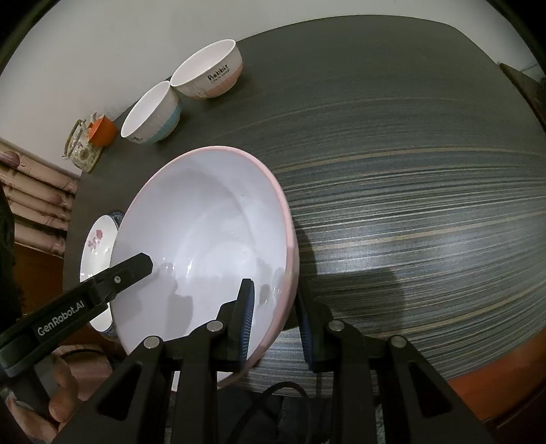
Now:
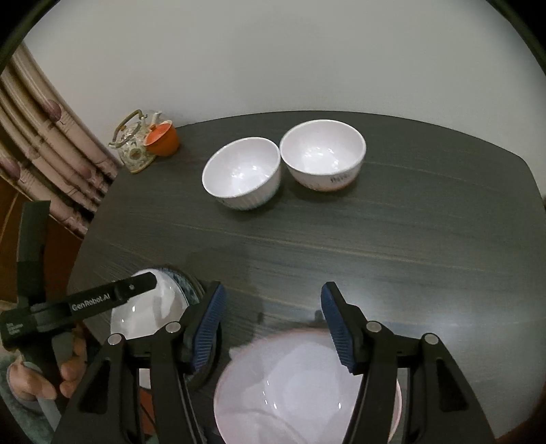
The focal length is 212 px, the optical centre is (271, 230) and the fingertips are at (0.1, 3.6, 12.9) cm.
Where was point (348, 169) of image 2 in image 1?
[220, 62]
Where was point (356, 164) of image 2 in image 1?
[226, 55]
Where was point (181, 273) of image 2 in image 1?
[118, 211]
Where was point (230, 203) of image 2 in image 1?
[140, 137]
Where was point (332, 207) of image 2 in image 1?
[225, 105]
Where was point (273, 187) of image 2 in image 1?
[172, 111]
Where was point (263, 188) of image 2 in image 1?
[160, 112]
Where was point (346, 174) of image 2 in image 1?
[220, 67]
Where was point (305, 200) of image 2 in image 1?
[204, 111]
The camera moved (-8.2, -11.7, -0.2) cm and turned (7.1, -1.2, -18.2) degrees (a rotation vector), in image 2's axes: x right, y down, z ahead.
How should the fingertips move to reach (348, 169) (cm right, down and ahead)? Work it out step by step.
In image 1: (220, 62)
Lens distortion: too large to triangulate
Depth by eye ≈ 21.4 cm
Right of the camera ≈ 8.5 cm
Down from the camera ≈ -6.7 cm
From the fingertips = (right, down, depth) - fingertips = (8.5, -6.7, 21.4) - (0.1, 3.6, 12.9) = (8.4, -10.3, 8.5) cm
Between the fingers? no
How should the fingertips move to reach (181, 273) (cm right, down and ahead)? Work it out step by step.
In image 1: (118, 211)
Lens distortion: too large to triangulate
Depth by eye ≈ 24.9 cm
Right of the camera ≈ -11.4 cm
Down from the camera ≈ 5.5 cm
From the fingertips = (right, down, depth) - fingertips = (-11.4, 5.5, 24.9) - (0.1, 3.6, 12.9) = (-11.5, 1.9, 12.0) cm
Between the fingers? no
